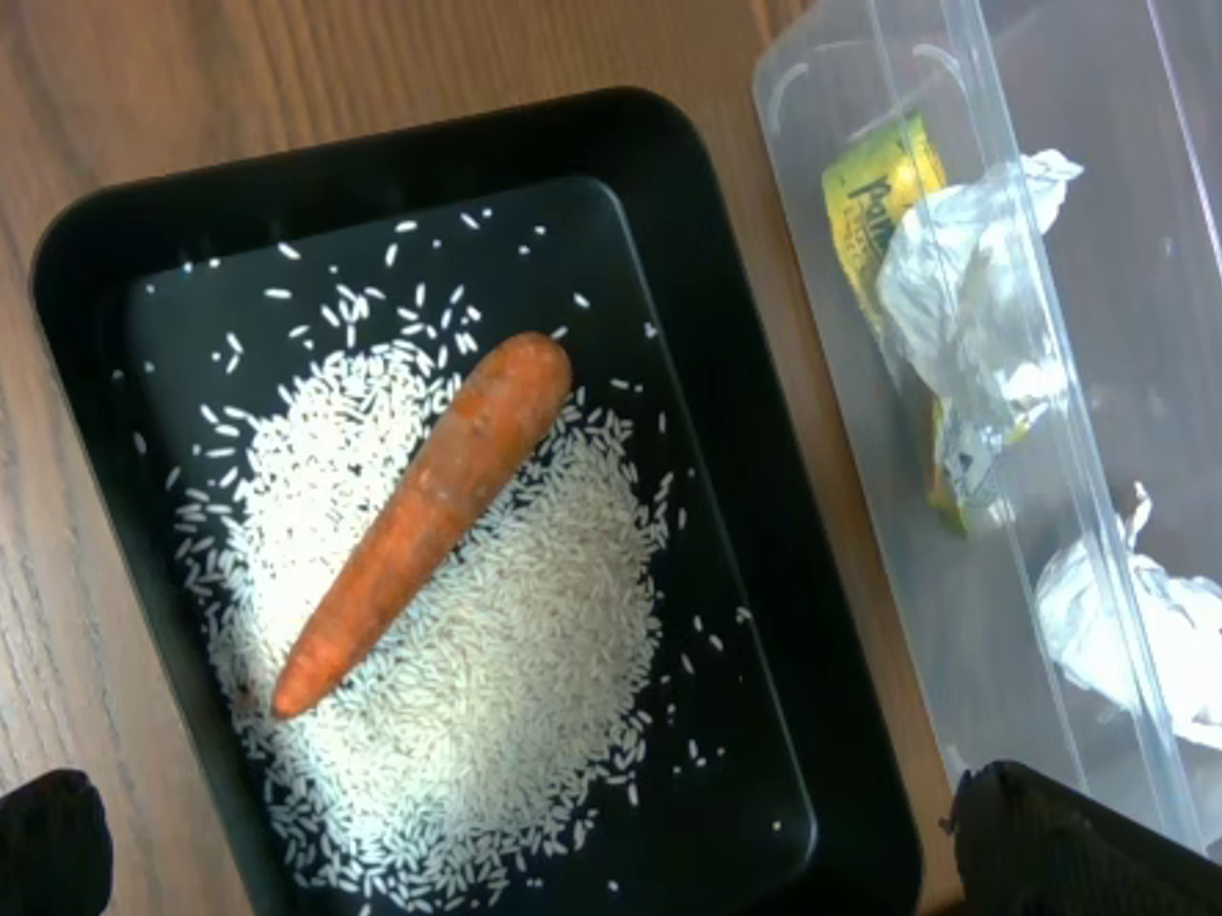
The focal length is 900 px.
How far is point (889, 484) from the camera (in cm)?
31.6
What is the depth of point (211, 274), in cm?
25.2
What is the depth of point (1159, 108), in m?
0.305
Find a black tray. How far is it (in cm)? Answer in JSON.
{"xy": [759, 853], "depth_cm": 30.4}
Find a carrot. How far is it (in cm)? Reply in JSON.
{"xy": [492, 429], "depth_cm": 25.0}
